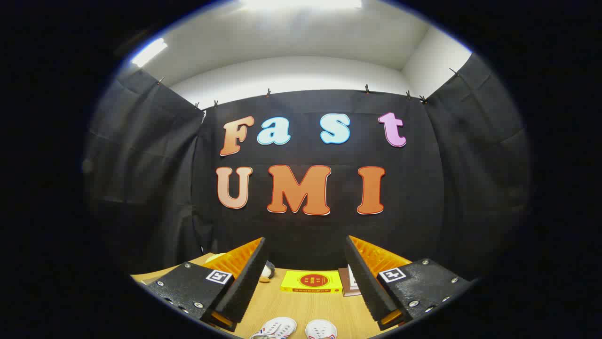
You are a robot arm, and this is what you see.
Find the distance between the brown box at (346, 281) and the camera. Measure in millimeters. 504 mm
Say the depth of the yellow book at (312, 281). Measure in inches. 20.6 in
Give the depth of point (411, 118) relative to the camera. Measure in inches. 32.8 in
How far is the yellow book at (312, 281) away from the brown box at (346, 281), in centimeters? 14.9 cm
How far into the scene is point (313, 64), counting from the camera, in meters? 1.159 m
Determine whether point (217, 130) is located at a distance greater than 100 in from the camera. no
